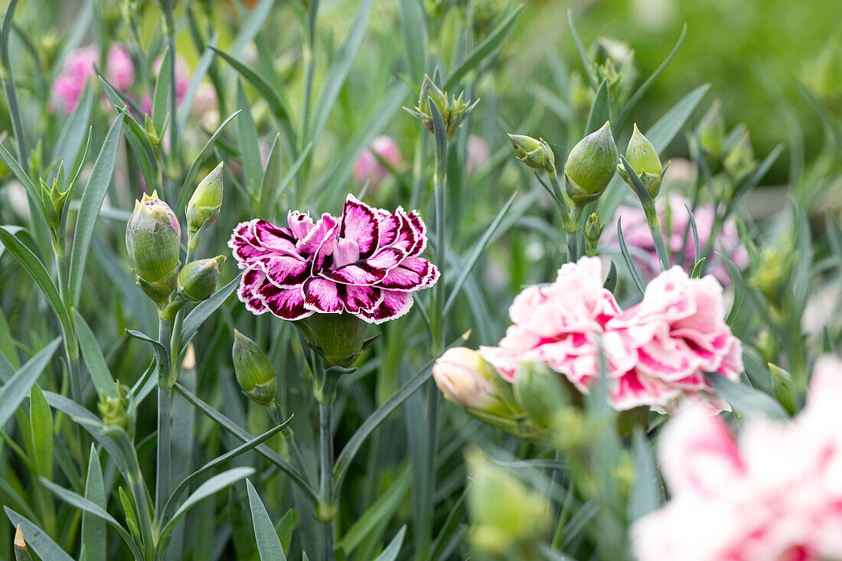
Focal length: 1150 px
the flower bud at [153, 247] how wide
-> 1.1 cm.
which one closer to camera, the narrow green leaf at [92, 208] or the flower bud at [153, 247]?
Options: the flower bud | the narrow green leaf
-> the flower bud
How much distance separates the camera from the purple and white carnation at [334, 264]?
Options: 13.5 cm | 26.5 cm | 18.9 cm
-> 26.5 cm
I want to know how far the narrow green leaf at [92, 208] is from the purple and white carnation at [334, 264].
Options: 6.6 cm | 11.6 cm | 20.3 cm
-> 6.6 cm
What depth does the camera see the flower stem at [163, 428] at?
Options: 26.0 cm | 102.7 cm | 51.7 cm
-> 26.0 cm
